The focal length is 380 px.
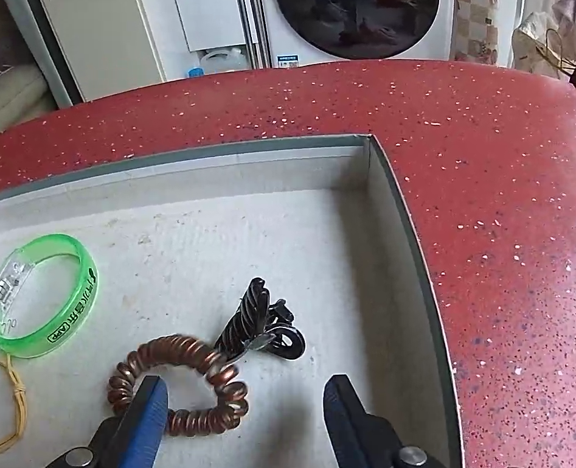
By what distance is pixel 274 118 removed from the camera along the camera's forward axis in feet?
0.904

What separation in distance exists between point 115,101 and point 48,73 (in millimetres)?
795

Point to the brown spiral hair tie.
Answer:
[181,389]

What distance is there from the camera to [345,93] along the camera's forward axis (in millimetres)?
299

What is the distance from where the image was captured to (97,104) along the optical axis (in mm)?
345

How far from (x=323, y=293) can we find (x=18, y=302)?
17.2 centimetres

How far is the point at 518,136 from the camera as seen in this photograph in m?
0.253

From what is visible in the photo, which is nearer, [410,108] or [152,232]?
[152,232]

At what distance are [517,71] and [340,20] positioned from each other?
82.9 centimetres

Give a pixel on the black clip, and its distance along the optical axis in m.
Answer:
(260, 328), 0.140 m

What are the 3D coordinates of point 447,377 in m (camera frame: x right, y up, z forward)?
(0.052, -0.043, 0.105)

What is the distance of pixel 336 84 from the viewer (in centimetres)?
31.2

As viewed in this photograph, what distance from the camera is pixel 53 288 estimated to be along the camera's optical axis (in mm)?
178

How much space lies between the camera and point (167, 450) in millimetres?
121

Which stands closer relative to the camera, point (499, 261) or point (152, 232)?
point (499, 261)

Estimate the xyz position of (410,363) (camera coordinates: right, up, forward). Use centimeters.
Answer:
(4.9, -4.8, 13.4)

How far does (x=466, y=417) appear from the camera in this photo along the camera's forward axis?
4.95 inches

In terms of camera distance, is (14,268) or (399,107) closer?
(14,268)

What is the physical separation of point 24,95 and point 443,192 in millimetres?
1033
